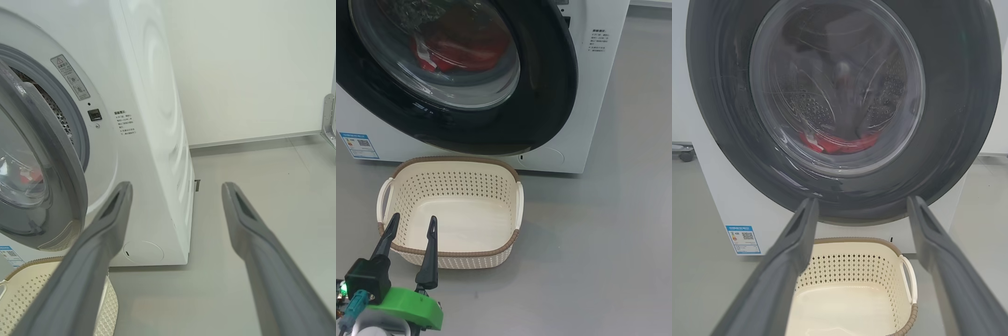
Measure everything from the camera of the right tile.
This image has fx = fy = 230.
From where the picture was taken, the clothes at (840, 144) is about 0.496m away.
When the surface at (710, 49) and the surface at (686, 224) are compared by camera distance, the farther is the surface at (686, 224).
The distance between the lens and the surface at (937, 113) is 0.380m.
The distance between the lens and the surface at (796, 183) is 0.461m.
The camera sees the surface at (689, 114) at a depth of 0.445m.
